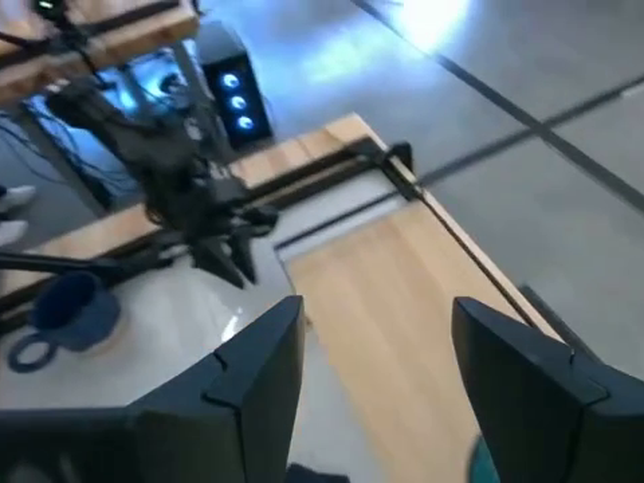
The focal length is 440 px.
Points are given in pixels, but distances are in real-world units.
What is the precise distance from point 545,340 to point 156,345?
0.693 m

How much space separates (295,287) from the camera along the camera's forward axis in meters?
0.522

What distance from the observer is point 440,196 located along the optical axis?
1911 millimetres

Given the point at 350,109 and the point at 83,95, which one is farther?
the point at 350,109

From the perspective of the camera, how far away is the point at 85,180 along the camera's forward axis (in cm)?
174.6

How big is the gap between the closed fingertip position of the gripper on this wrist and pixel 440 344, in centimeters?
36.2

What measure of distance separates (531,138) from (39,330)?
6.835 feet

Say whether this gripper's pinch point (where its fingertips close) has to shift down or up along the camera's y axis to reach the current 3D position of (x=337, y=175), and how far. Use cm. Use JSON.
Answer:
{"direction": "up", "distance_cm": 14.5}

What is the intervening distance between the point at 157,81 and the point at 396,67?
140.7 cm

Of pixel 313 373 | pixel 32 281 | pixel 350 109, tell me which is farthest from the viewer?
pixel 350 109

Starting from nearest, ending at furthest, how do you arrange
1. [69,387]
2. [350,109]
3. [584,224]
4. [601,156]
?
[69,387] < [584,224] < [601,156] < [350,109]

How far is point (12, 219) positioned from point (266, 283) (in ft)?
7.089

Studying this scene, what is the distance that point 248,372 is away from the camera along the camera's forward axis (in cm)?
6.7

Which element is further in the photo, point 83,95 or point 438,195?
point 438,195

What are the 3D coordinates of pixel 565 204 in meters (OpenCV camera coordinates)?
(1.011, -0.153, 1.749)

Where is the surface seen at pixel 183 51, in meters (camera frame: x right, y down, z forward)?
(-0.539, -0.741, 1.729)

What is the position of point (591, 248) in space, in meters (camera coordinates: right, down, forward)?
(1.024, 0.028, 1.596)

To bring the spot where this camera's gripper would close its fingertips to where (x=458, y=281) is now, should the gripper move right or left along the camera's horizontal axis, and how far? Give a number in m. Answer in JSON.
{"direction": "right", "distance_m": 0.137}

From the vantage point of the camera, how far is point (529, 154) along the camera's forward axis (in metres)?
1.972

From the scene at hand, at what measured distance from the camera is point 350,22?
10.357 ft

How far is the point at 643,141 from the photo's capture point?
188.2 cm

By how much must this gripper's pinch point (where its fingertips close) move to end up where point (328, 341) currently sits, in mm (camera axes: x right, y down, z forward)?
(-10, 89, 361)

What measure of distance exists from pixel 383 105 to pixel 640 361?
1740 mm

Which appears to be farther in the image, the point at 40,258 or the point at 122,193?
the point at 122,193

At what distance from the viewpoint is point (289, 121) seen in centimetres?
248.9

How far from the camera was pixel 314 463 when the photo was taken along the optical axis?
535 millimetres

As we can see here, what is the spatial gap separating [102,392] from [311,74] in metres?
2.498
